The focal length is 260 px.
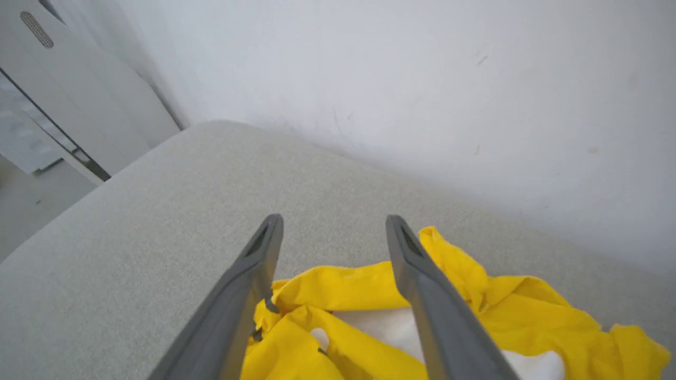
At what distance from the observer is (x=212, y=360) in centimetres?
5.6

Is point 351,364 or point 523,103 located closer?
point 351,364

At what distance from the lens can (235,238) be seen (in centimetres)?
31.0

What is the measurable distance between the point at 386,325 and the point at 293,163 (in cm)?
27.1

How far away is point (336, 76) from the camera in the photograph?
1.412ft

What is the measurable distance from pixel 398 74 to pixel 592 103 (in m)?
0.222

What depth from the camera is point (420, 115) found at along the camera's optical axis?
0.390 metres

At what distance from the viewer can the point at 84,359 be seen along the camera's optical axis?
232mm

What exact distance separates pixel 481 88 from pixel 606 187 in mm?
195

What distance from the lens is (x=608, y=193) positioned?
0.307m

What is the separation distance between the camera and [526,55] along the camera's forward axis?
268 mm

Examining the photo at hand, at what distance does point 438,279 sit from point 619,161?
1.184 ft

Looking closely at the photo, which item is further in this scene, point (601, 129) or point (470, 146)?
point (470, 146)

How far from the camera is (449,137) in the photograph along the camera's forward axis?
0.385 metres

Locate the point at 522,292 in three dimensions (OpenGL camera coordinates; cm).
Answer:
(16.7, -9.3, -22.9)

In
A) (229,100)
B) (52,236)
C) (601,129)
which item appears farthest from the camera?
(229,100)

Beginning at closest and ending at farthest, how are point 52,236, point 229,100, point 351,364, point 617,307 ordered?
point 351,364 → point 617,307 → point 52,236 → point 229,100

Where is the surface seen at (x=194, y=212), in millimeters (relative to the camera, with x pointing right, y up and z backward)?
(-192, -31, -352)

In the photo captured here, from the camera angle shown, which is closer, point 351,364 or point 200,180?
point 351,364

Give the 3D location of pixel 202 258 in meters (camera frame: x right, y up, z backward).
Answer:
(-0.151, -0.078, -0.294)

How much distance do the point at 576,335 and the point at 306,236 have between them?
255mm

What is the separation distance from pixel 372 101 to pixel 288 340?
0.355 metres

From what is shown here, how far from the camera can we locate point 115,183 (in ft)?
1.452
